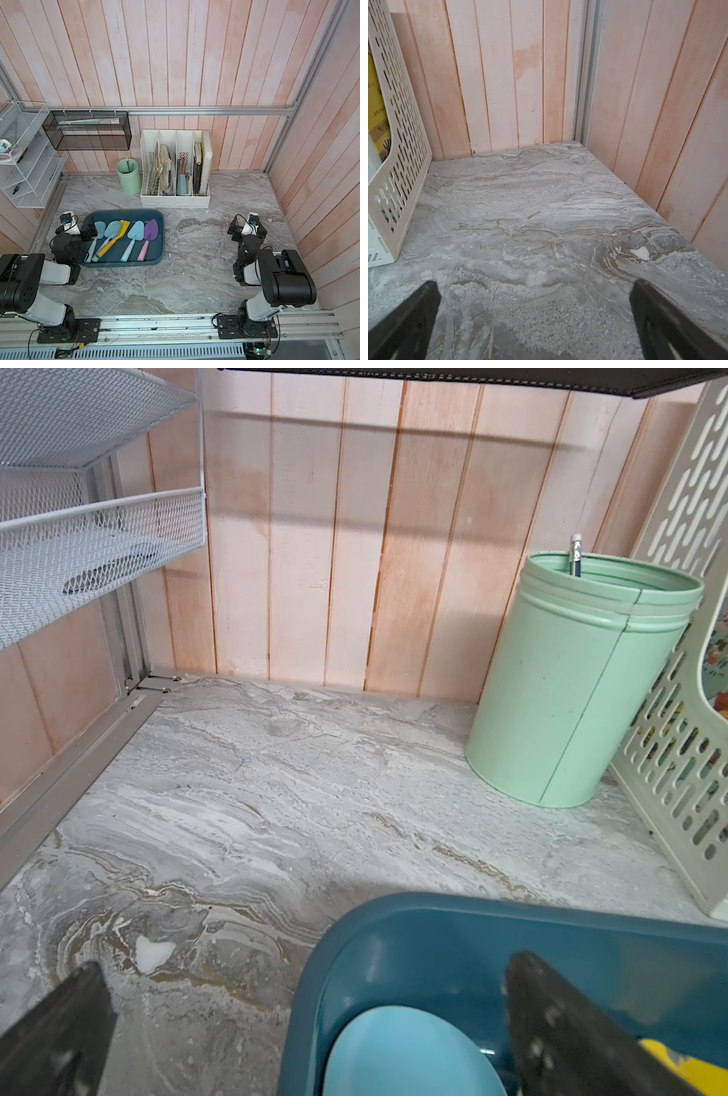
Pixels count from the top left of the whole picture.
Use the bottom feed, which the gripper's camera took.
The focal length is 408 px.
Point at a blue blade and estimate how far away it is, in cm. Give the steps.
Position in the image: (405, 1055)
Edge pixels: (330, 1050), (481, 1050)
Size in pixels = 481 - 330 = 151 px
Actual size ≈ 6.0 cm
Distance = focal length * actual size / size in pixels = 408 * 6.0 / 151 = 16.2 cm
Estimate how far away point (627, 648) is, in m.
0.24
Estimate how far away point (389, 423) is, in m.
0.37
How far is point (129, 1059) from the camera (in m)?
0.17
